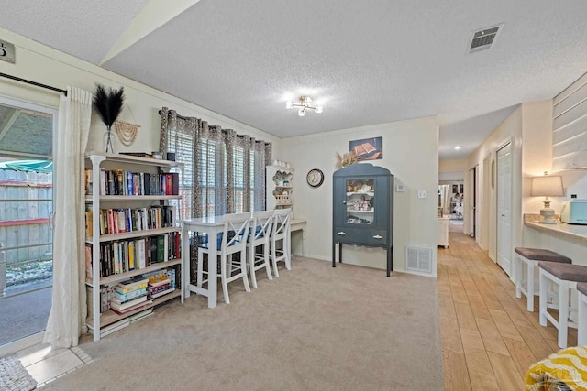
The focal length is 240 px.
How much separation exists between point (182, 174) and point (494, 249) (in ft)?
17.2

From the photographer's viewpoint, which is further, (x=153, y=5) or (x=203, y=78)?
(x=203, y=78)

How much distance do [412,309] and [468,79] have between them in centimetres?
241

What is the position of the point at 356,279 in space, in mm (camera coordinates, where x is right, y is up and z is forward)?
(881, -1183, 3436)

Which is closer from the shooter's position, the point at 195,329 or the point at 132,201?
the point at 195,329

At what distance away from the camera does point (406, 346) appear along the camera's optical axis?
6.34ft

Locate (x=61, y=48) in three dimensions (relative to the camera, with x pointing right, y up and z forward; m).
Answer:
(-1.89, 1.21, 2.00)

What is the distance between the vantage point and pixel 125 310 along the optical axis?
2207 mm

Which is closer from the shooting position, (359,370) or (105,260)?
(359,370)

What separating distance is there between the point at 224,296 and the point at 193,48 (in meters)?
2.46

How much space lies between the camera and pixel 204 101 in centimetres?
308

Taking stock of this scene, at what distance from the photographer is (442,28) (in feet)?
5.62

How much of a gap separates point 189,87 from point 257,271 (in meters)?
2.68

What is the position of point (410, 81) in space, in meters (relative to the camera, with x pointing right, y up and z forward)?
(1.21, 1.17, 2.53)

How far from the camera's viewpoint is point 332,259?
414cm

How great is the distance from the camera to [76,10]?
1.67 metres

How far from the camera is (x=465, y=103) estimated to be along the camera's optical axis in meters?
3.12

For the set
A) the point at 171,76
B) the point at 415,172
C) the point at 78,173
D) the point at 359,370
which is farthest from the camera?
the point at 415,172

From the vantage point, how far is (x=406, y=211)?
3.84m

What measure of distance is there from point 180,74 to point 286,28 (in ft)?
4.15

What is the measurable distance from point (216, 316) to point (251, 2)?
2.58 metres

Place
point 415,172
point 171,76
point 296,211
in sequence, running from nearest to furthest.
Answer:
point 171,76 → point 415,172 → point 296,211

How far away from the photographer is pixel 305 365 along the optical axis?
1.72 m
